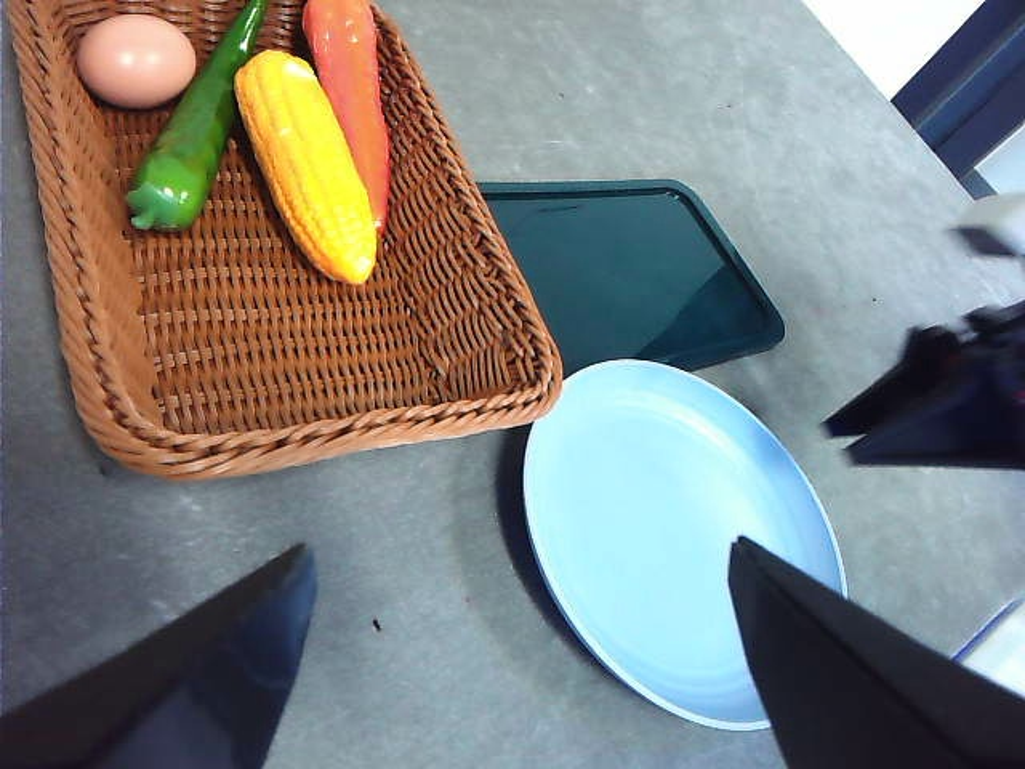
If you measured straight from the black tray @ (635,273) to the light-blue plate @ (649,471) with a ruler, what would you get? (in centimeters)
16.3 centimeters.
Is the corn more than 2 centimeters wide, edge to edge?
Yes.
Out of the light-blue plate and the green vegetable, which one is the farther away?
The light-blue plate.
